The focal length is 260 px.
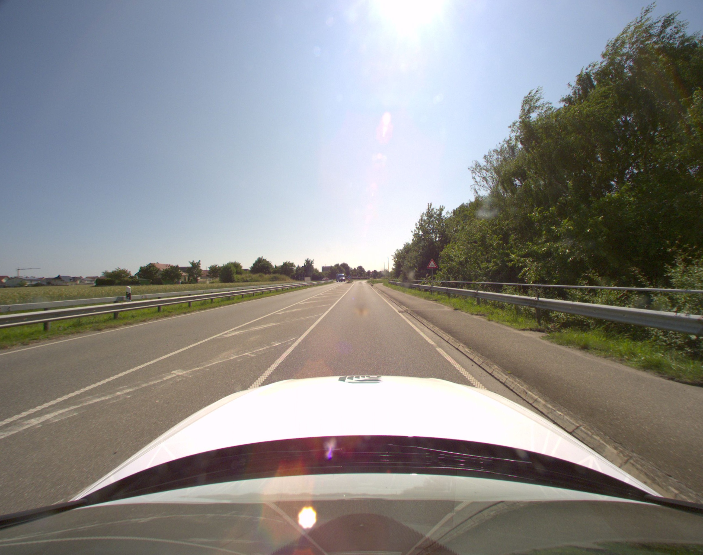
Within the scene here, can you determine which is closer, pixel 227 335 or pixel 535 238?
pixel 227 335

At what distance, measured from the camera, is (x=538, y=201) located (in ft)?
37.5

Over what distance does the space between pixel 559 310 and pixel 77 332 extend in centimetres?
1299

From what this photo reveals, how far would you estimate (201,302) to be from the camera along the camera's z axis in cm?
1471

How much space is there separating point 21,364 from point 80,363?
108 cm

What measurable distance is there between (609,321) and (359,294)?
19.4 meters

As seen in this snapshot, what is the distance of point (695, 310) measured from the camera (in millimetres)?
4627

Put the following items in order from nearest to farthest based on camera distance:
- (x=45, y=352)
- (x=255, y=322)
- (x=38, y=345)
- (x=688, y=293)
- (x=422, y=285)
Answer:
1. (x=688, y=293)
2. (x=45, y=352)
3. (x=38, y=345)
4. (x=255, y=322)
5. (x=422, y=285)

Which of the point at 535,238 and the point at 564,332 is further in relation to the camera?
the point at 535,238

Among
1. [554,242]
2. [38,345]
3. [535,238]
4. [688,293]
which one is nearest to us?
[688,293]

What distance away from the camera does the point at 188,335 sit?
276 inches

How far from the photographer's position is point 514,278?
13936mm

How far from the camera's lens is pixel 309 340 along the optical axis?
258 inches

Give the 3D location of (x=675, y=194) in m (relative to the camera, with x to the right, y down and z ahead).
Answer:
(9.47, -2.37, 7.81)

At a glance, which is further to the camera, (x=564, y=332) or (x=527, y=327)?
(x=527, y=327)

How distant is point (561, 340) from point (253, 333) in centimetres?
746

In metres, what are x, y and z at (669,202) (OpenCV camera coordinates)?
(8.63, -1.99, 7.25)

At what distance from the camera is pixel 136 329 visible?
7989mm

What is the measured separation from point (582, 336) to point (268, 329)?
7.74 meters

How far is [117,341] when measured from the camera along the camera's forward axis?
6.48 meters

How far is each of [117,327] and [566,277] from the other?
601 inches

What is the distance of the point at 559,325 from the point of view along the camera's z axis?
23.6 feet

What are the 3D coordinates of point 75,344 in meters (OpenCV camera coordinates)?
(-6.63, 1.60, 6.21)
